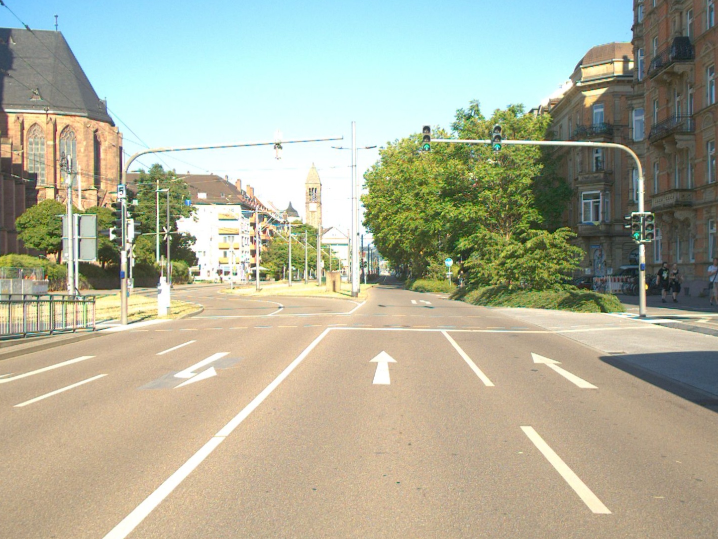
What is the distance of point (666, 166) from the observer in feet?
146

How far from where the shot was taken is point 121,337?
20.8m

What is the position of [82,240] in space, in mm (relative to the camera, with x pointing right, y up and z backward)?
(-19610, 1956, -58365)

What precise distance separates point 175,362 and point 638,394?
323 inches

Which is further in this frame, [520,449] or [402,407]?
[402,407]

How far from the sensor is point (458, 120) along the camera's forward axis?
2876 inches

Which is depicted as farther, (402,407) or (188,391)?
(188,391)

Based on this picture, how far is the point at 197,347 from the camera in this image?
677 inches

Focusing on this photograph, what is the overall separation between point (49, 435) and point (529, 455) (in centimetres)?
470

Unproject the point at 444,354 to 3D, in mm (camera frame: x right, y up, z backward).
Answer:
(1609, -1530, -15048)

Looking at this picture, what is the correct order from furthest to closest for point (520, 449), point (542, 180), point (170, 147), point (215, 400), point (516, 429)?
point (542, 180) → point (170, 147) → point (215, 400) → point (516, 429) → point (520, 449)

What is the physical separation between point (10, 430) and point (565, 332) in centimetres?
1513

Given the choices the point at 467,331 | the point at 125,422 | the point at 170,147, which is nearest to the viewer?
the point at 125,422

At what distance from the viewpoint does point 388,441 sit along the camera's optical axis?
7.42 m

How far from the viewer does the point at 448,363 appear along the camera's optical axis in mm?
13738

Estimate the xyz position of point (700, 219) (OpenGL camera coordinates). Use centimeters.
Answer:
(1741, 240, -4005)

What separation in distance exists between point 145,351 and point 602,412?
35.6 ft

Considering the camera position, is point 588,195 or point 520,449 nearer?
point 520,449

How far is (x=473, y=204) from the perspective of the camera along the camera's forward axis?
7033cm

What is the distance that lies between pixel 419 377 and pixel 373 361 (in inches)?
85.7

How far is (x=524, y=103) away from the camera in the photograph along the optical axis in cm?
7024

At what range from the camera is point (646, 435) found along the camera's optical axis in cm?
777

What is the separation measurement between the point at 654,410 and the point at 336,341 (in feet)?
30.2
